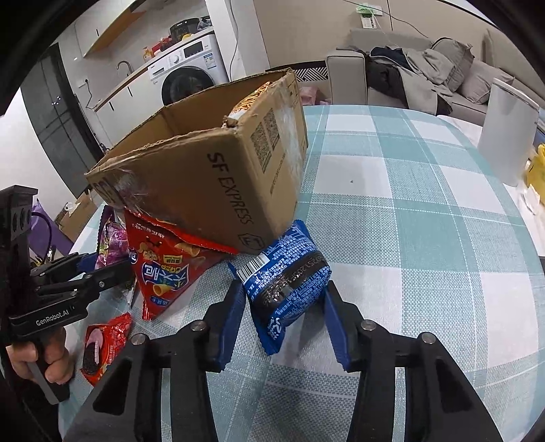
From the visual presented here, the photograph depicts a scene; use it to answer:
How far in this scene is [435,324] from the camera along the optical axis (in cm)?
10.9

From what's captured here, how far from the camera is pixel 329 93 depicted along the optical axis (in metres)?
1.616

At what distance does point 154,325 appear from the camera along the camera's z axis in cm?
15.0

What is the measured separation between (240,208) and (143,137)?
229 mm

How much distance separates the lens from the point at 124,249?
6.30 inches

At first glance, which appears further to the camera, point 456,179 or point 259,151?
point 456,179

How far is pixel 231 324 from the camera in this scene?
87 mm

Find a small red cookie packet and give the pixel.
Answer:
[105, 340]

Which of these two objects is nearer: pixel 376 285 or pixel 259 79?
pixel 376 285

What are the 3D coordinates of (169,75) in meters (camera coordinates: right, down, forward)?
(-0.874, -1.243, 1.081)

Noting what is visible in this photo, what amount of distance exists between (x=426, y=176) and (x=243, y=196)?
0.221 metres

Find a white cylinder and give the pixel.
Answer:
(507, 133)

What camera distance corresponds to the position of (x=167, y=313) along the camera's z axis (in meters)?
0.156

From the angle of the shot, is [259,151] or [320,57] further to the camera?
[320,57]

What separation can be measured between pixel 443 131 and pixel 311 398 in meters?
0.446

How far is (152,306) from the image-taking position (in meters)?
0.147

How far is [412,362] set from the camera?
0.197 feet

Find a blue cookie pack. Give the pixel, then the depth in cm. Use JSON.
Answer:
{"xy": [290, 278], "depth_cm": 11.7}

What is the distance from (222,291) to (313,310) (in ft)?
0.245

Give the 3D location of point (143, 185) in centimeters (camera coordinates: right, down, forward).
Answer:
(-10.8, -3.8, 13.3)
